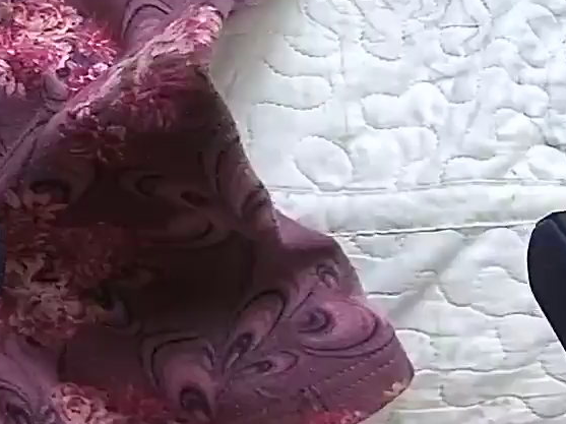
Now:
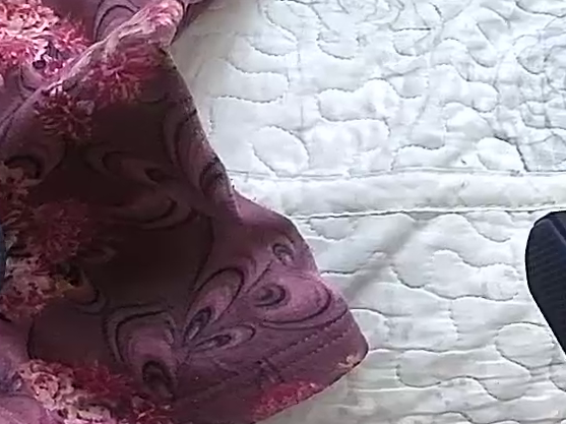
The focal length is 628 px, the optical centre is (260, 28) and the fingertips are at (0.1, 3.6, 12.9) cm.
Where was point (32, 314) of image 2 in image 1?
[62, 339]
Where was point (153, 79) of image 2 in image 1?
[192, 106]
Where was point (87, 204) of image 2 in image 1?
[120, 227]
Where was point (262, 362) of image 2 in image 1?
[306, 390]
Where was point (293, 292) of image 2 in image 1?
[338, 318]
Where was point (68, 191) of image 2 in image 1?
[99, 214]
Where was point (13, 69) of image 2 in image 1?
[36, 78]
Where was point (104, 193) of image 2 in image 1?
[138, 216]
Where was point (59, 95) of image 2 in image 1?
[87, 118]
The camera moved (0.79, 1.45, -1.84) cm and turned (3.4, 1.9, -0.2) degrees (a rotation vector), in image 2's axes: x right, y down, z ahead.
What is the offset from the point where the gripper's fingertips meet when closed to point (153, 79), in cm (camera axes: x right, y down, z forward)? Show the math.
In image 1: (192, 106)
Lens distortion: small
Without the rotation = (192, 106) rotated by (-3.4, -1.9, 0.2) degrees = (170, 144)
Disparity in y = 144 - 79 = 65 px
Pixels from centre = 144 - 28 = 116 px
Depth = (focal length * move down - pixels from centre * move ahead) / disparity = (628 * 1.45 - 116 * (-1.84)) / 65 = (910.6 - (-213.44)) / 65 = 1124.04 / 65 = 17.3 cm
Right of the camera = (x - centre x) * depth / focal length = (153 - 260) * 17.3 / 628 = -2.9 cm
Down from the camera = (y - centre y) * depth / focal length = (79 - 28) * 17.3 / 628 = 1.4 cm
Offset = (right, down, depth) - fingertips = (-2.9, 1.4, 17.3) - (0.1, 3.6, 12.9) = (-3.0, -2.2, 4.4) cm
Between the fingers? no
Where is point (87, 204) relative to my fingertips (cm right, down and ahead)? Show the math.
In image 1: (120, 227)
Lens distortion: large, but it mostly cancels out here
Without the rotation = (120, 227) rotated by (-3.4, -1.9, 0.2) degrees = (94, 270)
Disparity in y = 270 - 204 = 66 px
Pixels from centre = 270 - 28 = 242 px
Depth = (focal length * move down - pixels from centre * move ahead) / disparity = (628 * 1.45 - 242 * (-1.84)) / 66 = (910.6 - (-445.28)) / 66 = 1355.88 / 66 = 20.5 cm
Right of the camera ~ -6.0 cm
Down from the camera ~ 6.1 cm
Offset = (right, down, depth) - fingertips = (-6.0, 6.1, 20.5) - (0.1, 3.6, 12.9) = (-6.1, 2.5, 7.6) cm
Between the fingers? no
